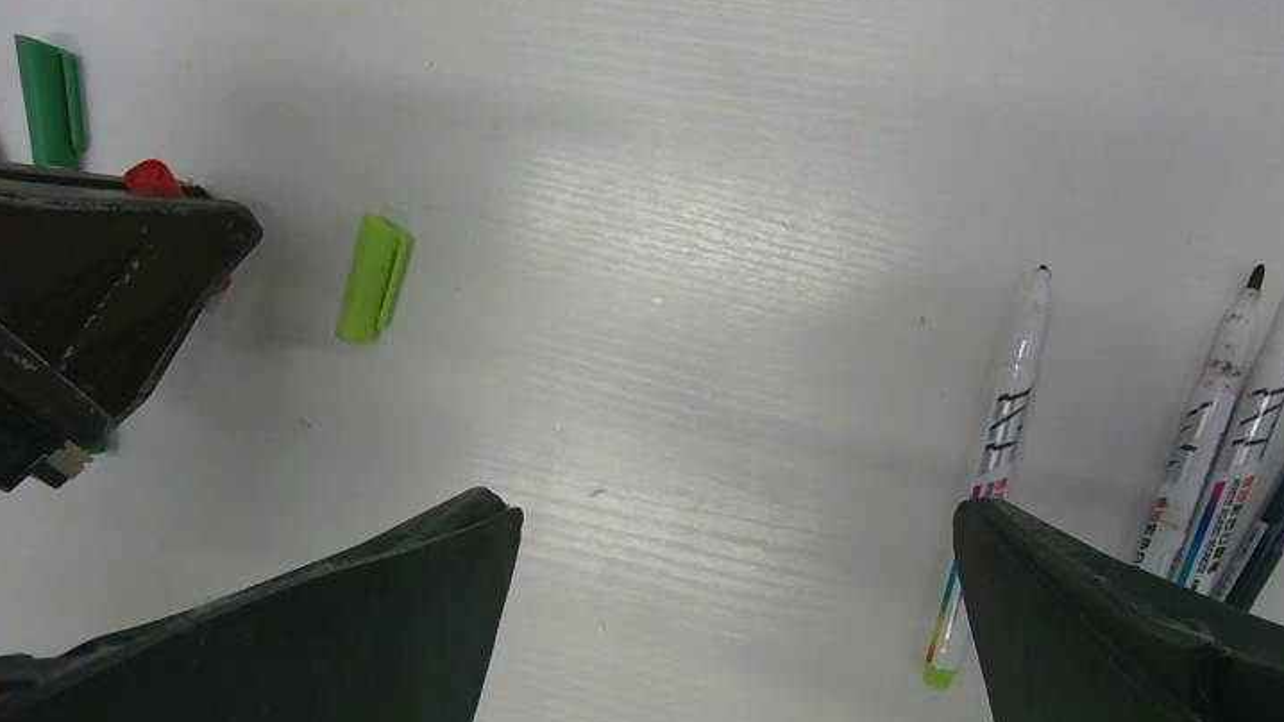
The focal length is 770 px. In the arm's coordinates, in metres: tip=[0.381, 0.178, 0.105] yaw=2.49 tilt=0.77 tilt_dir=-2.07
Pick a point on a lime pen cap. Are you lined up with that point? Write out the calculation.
Lime pen cap: at (374, 281)
Going straight down, the gripper lands at: (779, 438)
Gap right in the image ≈ -0.129 m
Gap up in the image ≈ 0.049 m
Image right, in the arm's axes = (cos(yaw), sin(yaw)) = (cos(2.49), sin(2.49)) = (-0.795, 0.606)
Image up, in the arm's axes = (-sin(yaw), cos(yaw)) = (-0.606, -0.795)
Move = gap right × image right + gap up × image up = -0.129 × (-0.795, 0.606) + 0.049 × (-0.606, -0.795) = (0.073, -0.117) m
Goal = tip + move = (0.381, 0.178) + (0.073, -0.117) = (0.454, 0.061) m
Length of the move = √(0.073² + (-0.117)²) = 0.138 m
Lined up (within 0.02 m)? 0.138 ≥ 0.02, so no
